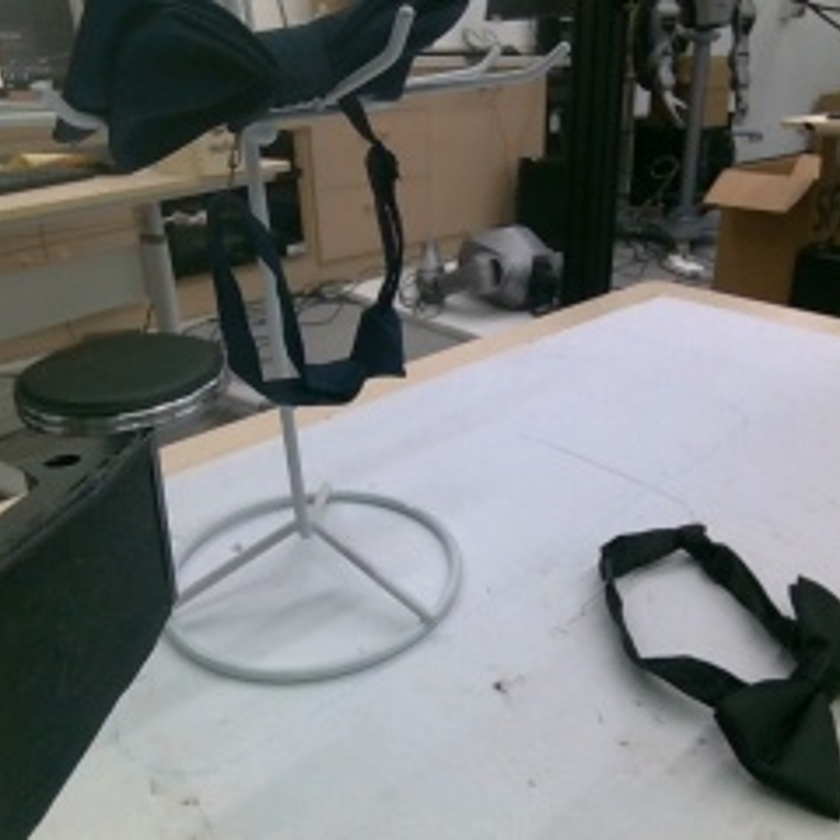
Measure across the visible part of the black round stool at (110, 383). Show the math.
True size ≈ 29.6 cm
Edges: (19, 383), (222, 383)
Apparent size = 222 − 19 = 203 px
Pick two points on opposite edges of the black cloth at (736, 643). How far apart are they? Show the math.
True size ≈ 11.2 cm
Edges: (604, 546), (827, 710)
Apparent size = √((827 − 604)² + (710 − 546)²) = 277 px
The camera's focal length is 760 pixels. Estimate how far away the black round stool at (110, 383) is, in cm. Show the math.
Depth = focal length × true size ÷ apparent size = 760 × 29.6 ÷ 203 = 110.8 cm
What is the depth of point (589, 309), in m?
0.779
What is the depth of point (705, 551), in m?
0.351
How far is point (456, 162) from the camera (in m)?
3.283
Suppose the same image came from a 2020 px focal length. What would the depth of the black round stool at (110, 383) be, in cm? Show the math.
Depth = focal length × true size ÷ apparent size = 2020 × 29.6 ÷ 203 = 294.5 cm
